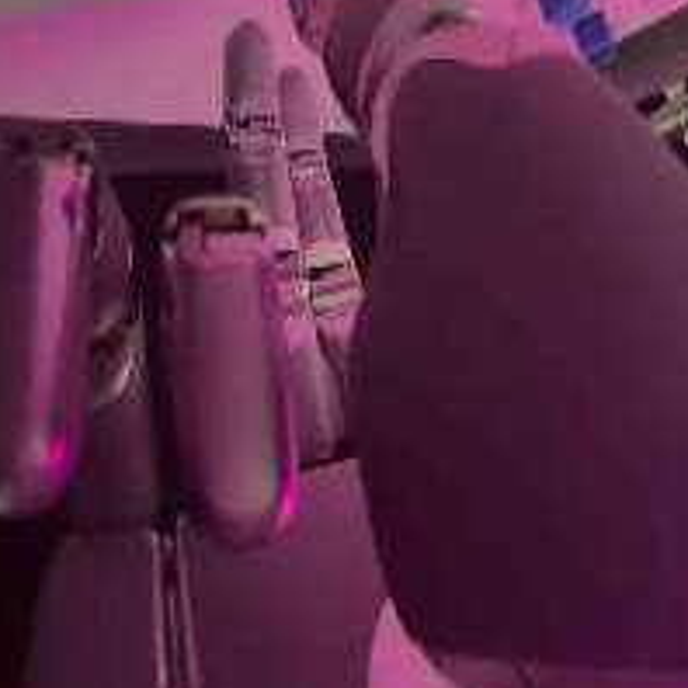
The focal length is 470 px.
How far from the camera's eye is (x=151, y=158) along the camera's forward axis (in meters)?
0.30

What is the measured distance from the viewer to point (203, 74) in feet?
0.64

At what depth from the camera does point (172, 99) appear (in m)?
0.21

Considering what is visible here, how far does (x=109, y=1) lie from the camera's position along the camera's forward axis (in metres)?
0.13

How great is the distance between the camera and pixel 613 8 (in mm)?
222
